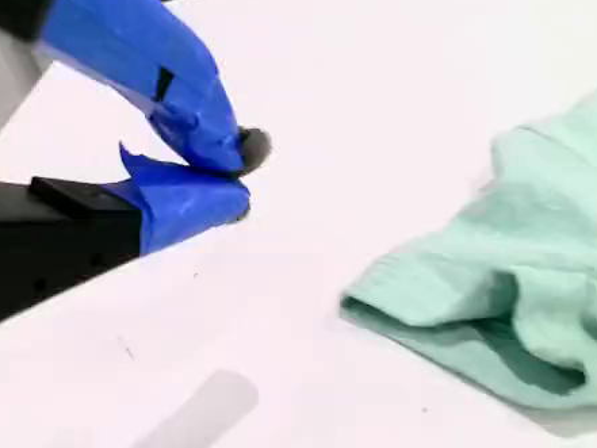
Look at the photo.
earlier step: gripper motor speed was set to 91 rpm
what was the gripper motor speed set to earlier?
91 rpm

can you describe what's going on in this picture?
a gripper with blue-wrapped fingertips reaches in from the left over a white surface. a rumpled light green piece of fabric lies on the right, and there are a few small dark specks on the surface.

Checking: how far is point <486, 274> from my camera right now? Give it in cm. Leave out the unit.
12.7

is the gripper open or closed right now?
closed, or very nearly

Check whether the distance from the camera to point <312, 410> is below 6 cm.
no

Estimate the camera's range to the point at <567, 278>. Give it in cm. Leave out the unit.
12.4

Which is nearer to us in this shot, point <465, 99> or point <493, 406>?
point <493, 406>

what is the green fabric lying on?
it's lying on a white surface.

